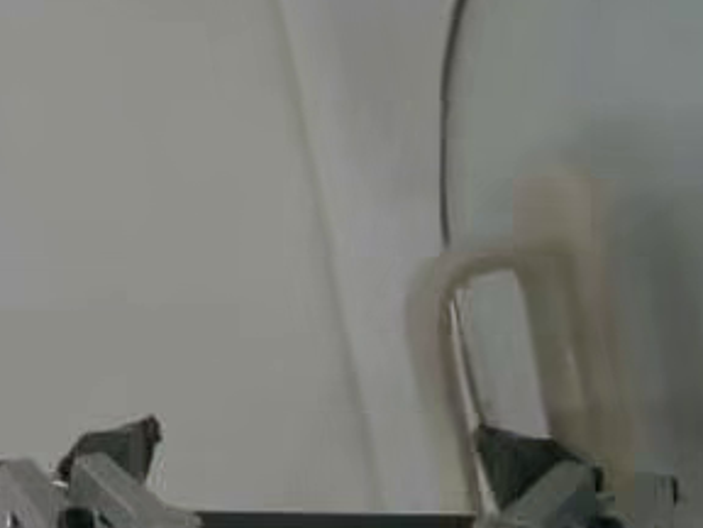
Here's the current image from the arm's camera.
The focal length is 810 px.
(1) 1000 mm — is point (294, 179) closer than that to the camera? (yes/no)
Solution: Yes
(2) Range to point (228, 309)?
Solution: Roughly 579 mm
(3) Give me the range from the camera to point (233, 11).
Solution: Roughly 581 mm
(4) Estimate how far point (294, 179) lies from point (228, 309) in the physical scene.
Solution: Roughly 106 mm
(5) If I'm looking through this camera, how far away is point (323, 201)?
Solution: Roughly 576 mm
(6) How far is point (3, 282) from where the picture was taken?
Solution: Roughly 548 mm
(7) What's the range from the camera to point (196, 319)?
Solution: Roughly 574 mm
